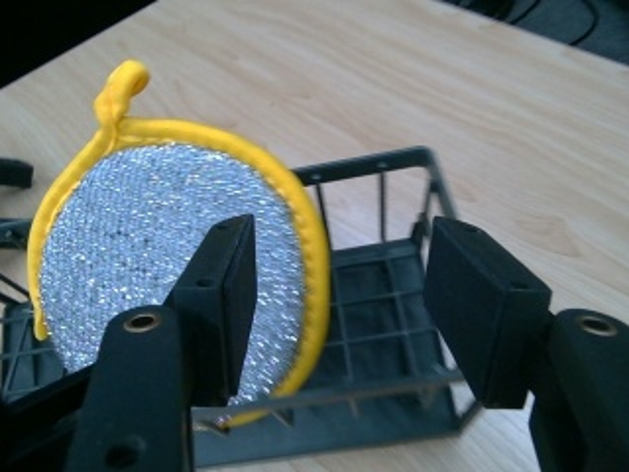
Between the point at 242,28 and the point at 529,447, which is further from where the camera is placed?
the point at 242,28

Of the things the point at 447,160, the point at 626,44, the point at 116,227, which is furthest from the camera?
the point at 626,44

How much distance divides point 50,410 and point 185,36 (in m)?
0.449

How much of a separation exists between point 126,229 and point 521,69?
326 mm

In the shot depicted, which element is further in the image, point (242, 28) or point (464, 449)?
point (242, 28)

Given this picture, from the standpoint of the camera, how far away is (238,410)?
15.4cm

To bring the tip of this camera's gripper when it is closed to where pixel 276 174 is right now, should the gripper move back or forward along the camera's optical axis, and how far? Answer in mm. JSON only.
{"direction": "forward", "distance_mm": 35}

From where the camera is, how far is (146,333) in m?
0.066

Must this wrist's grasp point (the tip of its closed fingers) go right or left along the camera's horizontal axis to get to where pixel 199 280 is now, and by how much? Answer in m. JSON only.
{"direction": "left", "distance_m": 0.027}

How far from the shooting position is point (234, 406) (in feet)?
0.508

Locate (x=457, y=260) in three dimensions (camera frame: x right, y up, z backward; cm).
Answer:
(3.0, -0.5, -8.9)

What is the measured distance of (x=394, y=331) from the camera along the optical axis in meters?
0.202

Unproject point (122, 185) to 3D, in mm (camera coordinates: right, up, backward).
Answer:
(-67, 18, -149)

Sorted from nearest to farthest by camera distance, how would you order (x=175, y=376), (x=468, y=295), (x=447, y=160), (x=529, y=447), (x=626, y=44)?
(x=175, y=376)
(x=468, y=295)
(x=529, y=447)
(x=447, y=160)
(x=626, y=44)

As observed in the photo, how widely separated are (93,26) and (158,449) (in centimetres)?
73.0

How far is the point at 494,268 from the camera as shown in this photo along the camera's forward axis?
80 millimetres

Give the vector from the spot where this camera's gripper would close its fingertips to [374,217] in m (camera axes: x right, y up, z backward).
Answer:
(0.032, 0.019, -0.169)

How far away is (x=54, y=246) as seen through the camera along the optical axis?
0.502 ft

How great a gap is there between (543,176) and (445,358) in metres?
0.155

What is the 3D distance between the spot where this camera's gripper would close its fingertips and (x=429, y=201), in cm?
7.5

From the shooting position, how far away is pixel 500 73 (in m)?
0.340

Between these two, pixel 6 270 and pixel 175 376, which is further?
pixel 6 270

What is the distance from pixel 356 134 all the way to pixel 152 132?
0.664 ft

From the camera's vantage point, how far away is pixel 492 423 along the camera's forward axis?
20.4 cm

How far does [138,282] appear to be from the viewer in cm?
15.1

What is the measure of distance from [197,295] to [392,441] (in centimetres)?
16.4

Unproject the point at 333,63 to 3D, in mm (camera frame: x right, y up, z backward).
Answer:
(16, 152, -378)
